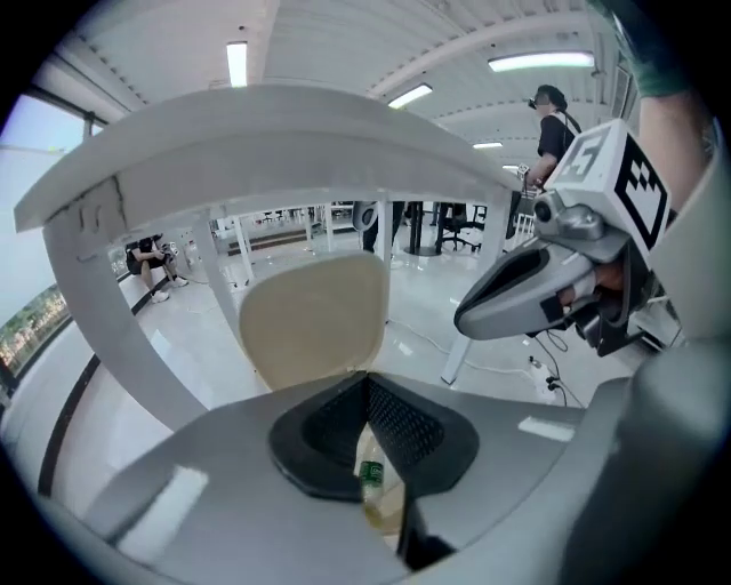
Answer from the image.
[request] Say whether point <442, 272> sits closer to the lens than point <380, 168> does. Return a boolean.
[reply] false
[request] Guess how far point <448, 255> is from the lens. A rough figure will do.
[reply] around 2.3m
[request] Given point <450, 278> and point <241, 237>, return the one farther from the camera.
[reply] point <450, 278>
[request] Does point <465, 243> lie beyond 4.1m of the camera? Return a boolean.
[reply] false
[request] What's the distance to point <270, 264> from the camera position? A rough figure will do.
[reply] around 2.1m
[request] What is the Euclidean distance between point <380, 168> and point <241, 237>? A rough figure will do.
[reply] around 1.7m
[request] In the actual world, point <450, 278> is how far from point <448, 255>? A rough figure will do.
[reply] around 0.8m
